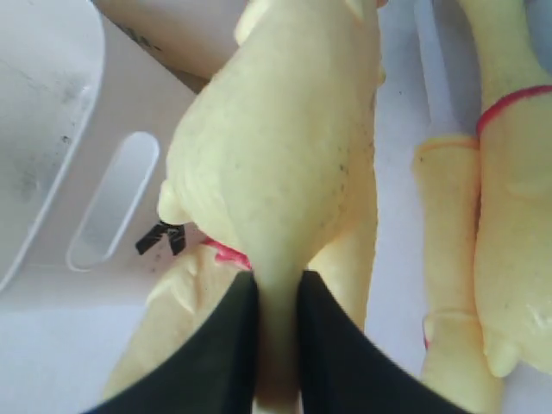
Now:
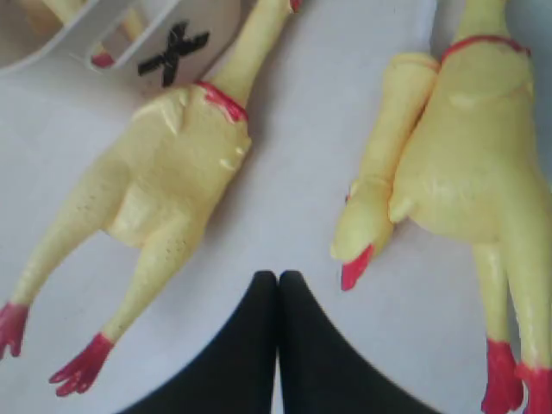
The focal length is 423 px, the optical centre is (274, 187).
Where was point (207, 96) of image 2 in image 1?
[217, 255]
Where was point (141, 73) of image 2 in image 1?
[141, 251]
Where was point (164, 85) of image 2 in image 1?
[174, 254]
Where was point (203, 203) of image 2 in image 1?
hidden
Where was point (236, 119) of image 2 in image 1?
hidden
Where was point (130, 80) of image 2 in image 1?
[132, 262]
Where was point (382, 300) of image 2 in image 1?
out of view
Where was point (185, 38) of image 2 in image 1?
hidden
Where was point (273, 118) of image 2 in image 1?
hidden
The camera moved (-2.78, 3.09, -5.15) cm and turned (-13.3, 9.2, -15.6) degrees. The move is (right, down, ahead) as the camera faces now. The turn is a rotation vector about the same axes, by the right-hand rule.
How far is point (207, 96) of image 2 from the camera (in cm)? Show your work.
Same point in image 1: (217, 255)
Lens distortion: small
With the camera's turn undone = (217, 255) rotated by (13.3, -9.2, 15.6) degrees = (143, 130)
Disparity in x = 143 − 207 = -64 px
Pixels from centre = 143 − 274 = -131 px
Depth = (focal length × move right − pixels from centre × move ahead) ÷ disparity = (423 × (-2.78) − (-131) × (-5.15)) ÷ (-64) = (-1175.94 − 674.65) ÷ (-64) = -1850.59 ÷ (-64) = 28.9 cm
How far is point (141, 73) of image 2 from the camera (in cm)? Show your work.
Same point in image 1: (141, 251)
Lens distortion: small
With the camera's turn undone = (141, 251) rotated by (13.3, -9.2, 15.6) degrees = (62, 104)
Disparity in x = 62 − 141 = -79 px
Pixels from centre = 62 − 274 = -212 px
Depth = (focal length × move right − pixels from centre × move ahead) ÷ disparity = (423 × (-2.78) − (-212) × (-5.15)) ÷ (-79) = (-1175.94 − 1091.8) ÷ (-79) = -2267.74 ÷ (-79) = 28.7 cm
